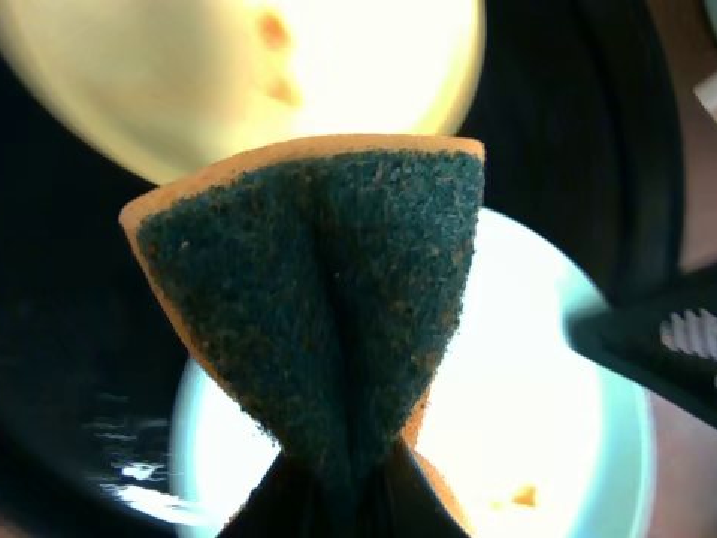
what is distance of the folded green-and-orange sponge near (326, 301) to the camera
3.0 inches
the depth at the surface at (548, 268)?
8.4 inches
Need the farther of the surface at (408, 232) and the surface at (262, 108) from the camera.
The surface at (262, 108)
